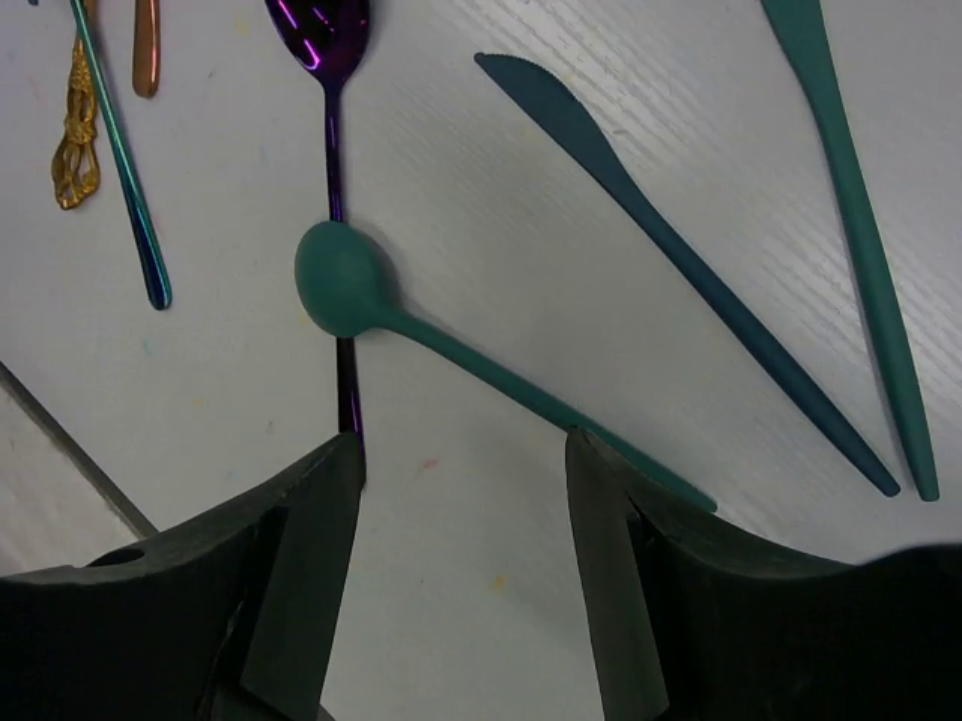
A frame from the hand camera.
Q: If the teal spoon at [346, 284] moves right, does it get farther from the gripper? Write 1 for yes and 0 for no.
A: 0
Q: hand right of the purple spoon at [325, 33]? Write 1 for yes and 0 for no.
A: 1
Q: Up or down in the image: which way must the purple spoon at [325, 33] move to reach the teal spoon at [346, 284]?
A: Down
